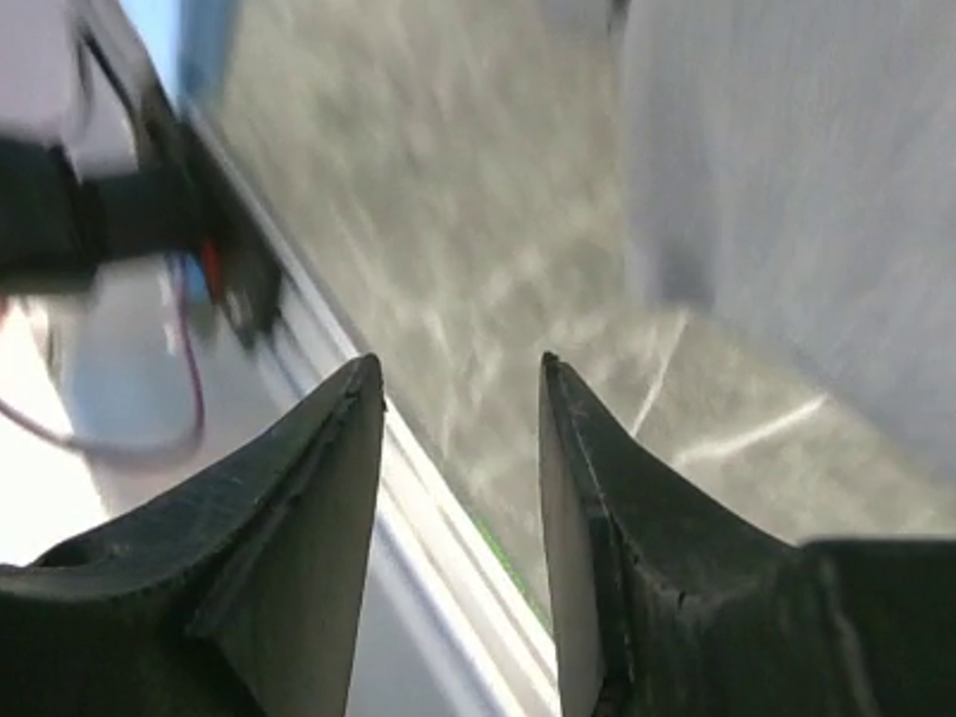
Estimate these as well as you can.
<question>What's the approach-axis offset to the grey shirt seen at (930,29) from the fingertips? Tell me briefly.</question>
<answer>About 81 mm, forward only.</answer>
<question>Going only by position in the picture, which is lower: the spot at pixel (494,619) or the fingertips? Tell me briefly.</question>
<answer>The spot at pixel (494,619) is lower in the picture.</answer>
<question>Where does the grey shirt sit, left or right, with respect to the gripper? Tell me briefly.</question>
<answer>Confirmed: right.</answer>
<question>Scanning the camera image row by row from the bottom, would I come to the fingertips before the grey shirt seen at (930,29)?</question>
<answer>Yes.</answer>
